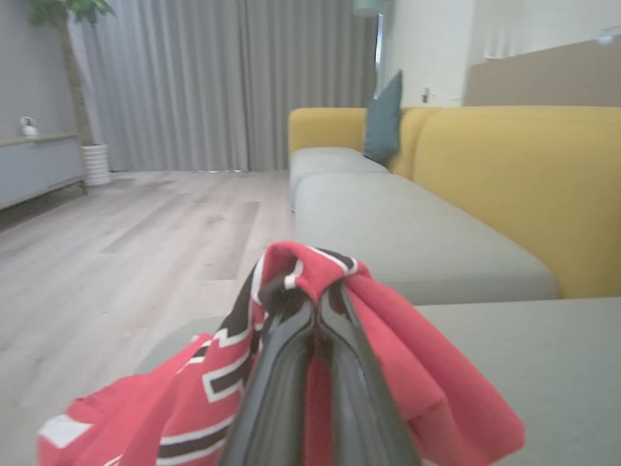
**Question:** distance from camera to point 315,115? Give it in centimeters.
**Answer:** 279.0 centimeters.

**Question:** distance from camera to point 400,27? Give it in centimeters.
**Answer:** 277.9 centimeters.

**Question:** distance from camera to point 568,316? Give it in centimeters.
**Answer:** 44.8 centimeters.

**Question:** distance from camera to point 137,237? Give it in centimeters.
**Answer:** 177.1 centimeters.

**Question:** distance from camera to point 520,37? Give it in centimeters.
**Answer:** 164.9 centimeters.

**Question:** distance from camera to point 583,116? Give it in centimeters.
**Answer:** 71.7 centimeters.

